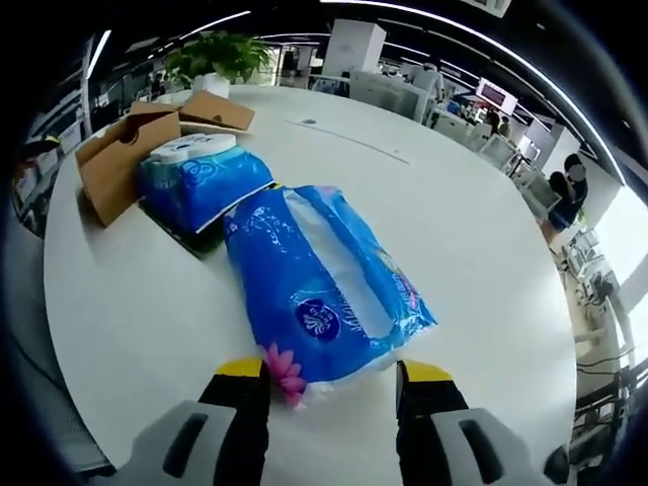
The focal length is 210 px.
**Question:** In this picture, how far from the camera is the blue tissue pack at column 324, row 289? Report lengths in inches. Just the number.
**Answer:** 3.6

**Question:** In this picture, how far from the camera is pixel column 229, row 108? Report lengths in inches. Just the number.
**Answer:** 9.5

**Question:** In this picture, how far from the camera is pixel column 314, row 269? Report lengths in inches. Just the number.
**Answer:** 3.8

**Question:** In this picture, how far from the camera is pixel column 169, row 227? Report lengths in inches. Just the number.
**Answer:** 6.4

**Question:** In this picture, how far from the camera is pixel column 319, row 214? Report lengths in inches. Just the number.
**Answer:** 4.7

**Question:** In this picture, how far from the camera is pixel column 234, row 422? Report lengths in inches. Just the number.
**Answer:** 1.9

